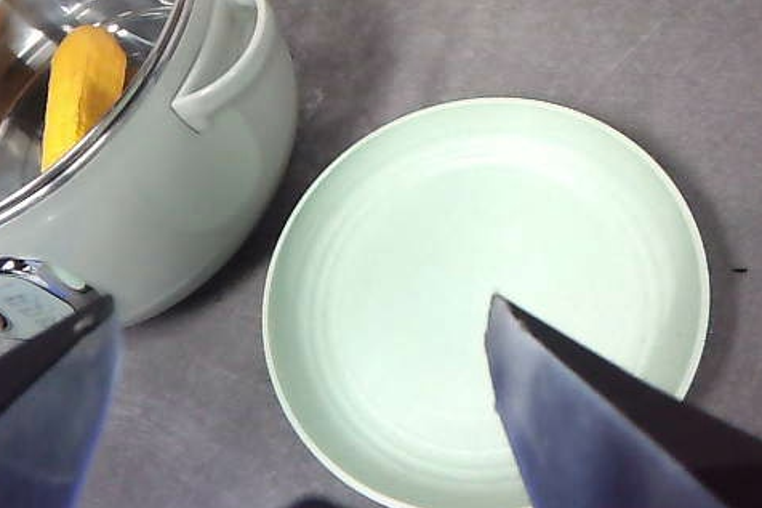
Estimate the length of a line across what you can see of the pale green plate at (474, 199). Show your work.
Actual size: about 19.8 cm
Opposite edges: (301, 438), (656, 164)
Size in pixels = sqrt((656 - 301)^2 + (438 - 164)^2) = 448 px
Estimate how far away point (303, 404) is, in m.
0.340
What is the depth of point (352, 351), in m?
0.357
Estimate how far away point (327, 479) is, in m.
0.336
